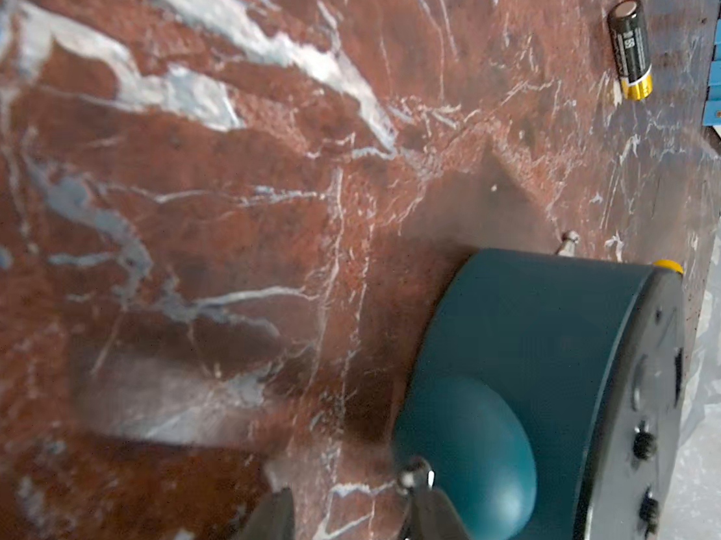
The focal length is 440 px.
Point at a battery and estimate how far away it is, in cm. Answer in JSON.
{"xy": [628, 30], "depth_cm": 20.8}
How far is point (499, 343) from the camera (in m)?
0.114
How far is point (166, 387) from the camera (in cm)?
7.8
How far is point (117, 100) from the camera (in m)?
0.067
